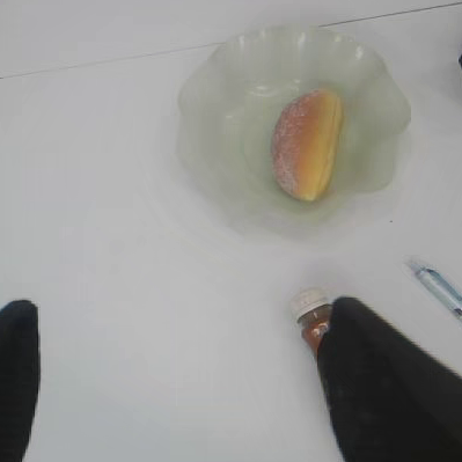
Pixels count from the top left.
How wide does the hand have to open to take the bread? In mm, please.
59 millimetres
The bread — real length? In mm, please.
110 millimetres
